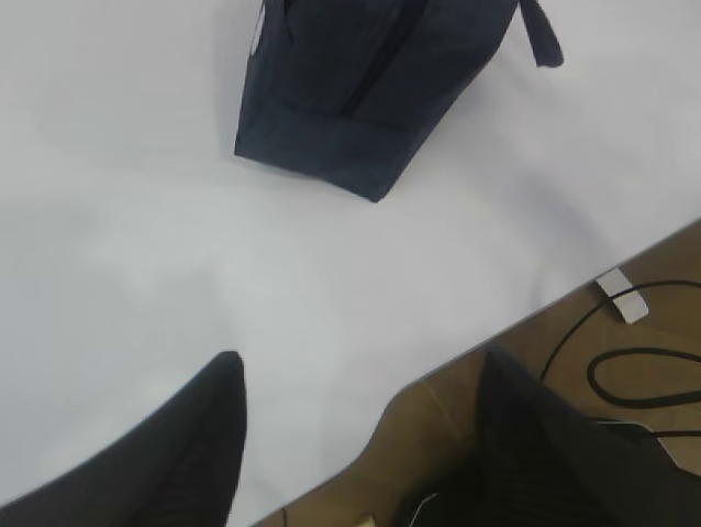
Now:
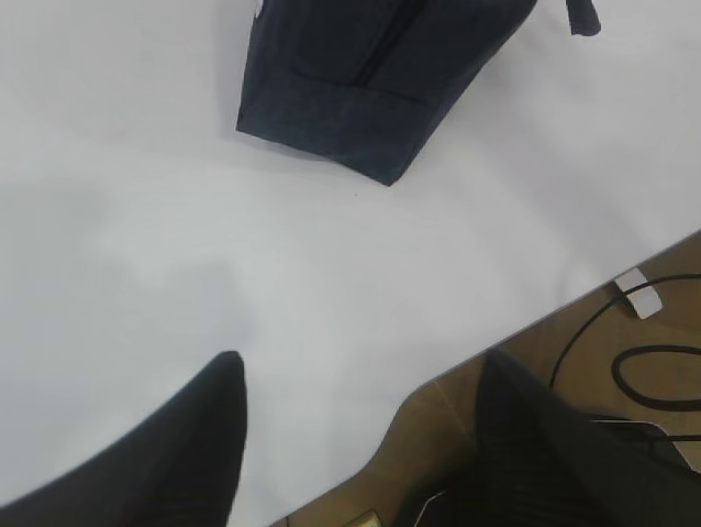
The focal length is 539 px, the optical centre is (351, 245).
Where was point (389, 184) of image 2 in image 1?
[376, 200]
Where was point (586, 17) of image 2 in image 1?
[549, 50]
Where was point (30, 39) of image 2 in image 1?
[40, 70]
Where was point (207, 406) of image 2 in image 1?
on the gripper
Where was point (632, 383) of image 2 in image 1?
[619, 385]
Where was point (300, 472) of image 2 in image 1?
[297, 467]
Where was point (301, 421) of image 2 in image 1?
[297, 421]
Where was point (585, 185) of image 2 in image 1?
[555, 199]
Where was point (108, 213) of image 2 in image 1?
[116, 232]
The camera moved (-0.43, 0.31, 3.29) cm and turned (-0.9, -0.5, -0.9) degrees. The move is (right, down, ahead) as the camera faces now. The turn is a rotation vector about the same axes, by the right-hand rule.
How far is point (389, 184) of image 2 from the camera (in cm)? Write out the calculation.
Match in image 1: (376, 200)
Lens distortion: small
Without the rotation = (376, 200) rotated by (0.9, 0.5, 0.9) degrees = (382, 192)
Shift in y = 192 - 184 = 8 px, too small to triangulate
Estimated depth ~ 39.4 cm
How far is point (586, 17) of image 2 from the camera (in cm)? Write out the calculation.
Match in image 1: (549, 50)
Lens distortion: small
Without the rotation = (549, 50) rotated by (0.9, 0.5, 0.9) degrees = (559, 43)
Shift in x = 559 - 586 = -27 px
Pixels from centre = 559 - 351 = 208 px
Depth = (focal length * move right - pixels from centre * move ahead) / shift = (539 * (-0.43) - 208 * 3.29) / (-27) = (-231.77 - 684.32) / (-27) = -916.09 / (-27) = 33.9 cm
